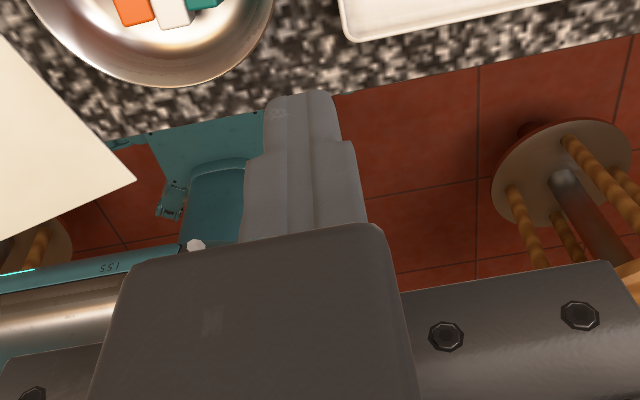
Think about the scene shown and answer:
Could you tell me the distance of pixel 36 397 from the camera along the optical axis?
73mm

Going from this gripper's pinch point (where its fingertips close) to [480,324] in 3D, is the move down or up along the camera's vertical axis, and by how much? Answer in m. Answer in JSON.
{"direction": "down", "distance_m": 0.039}

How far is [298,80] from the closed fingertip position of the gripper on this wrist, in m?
0.182

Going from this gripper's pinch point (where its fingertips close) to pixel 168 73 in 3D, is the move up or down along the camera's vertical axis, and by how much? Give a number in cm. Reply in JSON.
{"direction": "up", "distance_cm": 5.2}

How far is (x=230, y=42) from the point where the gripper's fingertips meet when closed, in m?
0.154

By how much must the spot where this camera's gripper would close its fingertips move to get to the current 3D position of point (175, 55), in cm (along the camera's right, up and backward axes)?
(-8.1, 6.4, -13.8)

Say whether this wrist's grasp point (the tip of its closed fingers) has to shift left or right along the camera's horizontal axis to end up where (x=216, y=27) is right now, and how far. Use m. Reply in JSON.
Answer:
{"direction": "left", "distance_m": 0.056}

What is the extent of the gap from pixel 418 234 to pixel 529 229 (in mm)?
586

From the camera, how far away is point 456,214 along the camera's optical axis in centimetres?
169.7

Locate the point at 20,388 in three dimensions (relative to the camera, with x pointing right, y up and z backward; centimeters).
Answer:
(-4.5, -2.9, -7.5)

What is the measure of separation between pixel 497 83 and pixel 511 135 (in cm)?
19.3

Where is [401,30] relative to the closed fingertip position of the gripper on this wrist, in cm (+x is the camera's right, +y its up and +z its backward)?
(5.3, 7.9, -13.9)

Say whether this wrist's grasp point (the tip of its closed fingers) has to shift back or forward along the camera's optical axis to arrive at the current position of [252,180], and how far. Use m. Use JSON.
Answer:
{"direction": "back", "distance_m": 0.038}

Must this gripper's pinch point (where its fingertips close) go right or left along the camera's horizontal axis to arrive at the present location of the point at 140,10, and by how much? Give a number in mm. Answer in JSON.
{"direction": "left", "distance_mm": 92}

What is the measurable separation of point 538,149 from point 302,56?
1.081 metres

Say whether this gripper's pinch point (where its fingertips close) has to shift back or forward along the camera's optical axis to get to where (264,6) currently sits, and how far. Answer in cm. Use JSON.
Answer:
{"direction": "forward", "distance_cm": 10.7}

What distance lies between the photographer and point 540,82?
1.381 meters

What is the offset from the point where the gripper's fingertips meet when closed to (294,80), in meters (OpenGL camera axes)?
(-0.013, 0.057, -0.172)

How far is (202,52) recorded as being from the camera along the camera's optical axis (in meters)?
0.293

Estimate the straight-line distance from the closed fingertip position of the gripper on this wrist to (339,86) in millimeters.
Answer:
186
